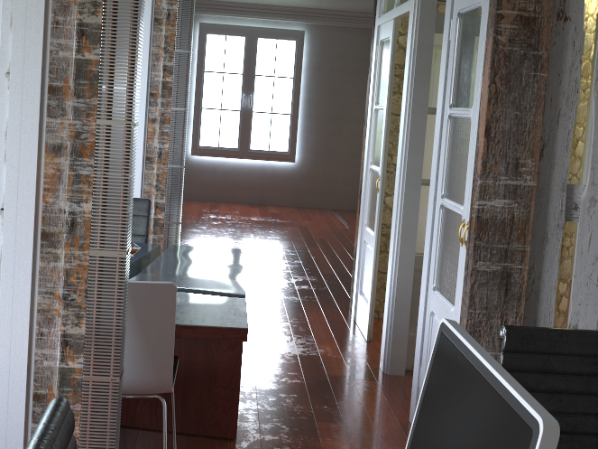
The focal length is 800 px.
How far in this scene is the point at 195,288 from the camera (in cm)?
388

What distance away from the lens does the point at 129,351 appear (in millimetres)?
2931

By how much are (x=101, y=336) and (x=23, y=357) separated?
26 centimetres

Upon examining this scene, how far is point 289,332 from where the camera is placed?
5627mm

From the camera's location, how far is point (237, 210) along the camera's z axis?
37.5ft

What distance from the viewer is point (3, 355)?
2.49 m

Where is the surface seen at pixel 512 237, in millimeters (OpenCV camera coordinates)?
(652, 37, 2470)

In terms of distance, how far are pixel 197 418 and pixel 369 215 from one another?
2.41 meters

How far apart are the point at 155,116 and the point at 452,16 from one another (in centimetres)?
241

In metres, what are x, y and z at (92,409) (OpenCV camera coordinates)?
(-0.64, 0.57, 2.51)

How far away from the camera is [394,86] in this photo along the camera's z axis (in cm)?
592

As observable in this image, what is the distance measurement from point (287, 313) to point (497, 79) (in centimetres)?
394

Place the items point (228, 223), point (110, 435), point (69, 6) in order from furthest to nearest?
point (228, 223), point (110, 435), point (69, 6)

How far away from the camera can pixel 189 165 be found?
12065mm

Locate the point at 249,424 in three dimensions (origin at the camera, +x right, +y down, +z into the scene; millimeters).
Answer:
(-246, 976, 4004)

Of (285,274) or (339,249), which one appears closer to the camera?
(285,274)

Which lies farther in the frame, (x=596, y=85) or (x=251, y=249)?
(x=251, y=249)

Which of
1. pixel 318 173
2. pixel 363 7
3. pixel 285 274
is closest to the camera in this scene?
pixel 285 274

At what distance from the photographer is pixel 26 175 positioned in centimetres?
241

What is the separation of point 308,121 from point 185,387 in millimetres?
8674

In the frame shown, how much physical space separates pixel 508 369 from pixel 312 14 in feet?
33.4

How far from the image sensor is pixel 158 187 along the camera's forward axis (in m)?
5.55

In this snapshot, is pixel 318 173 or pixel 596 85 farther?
pixel 318 173
